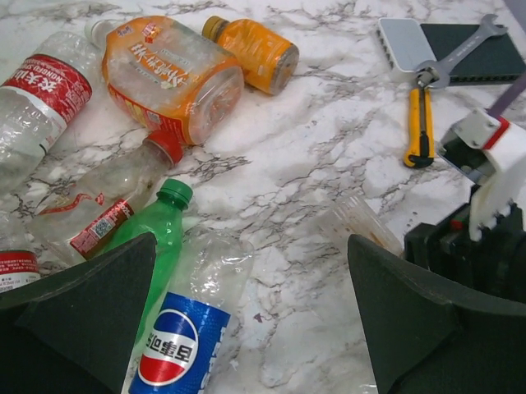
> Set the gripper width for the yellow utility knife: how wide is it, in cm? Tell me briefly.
Best guess: 3.1cm.
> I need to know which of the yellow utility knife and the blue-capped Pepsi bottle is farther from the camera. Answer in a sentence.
I'd go with the yellow utility knife.
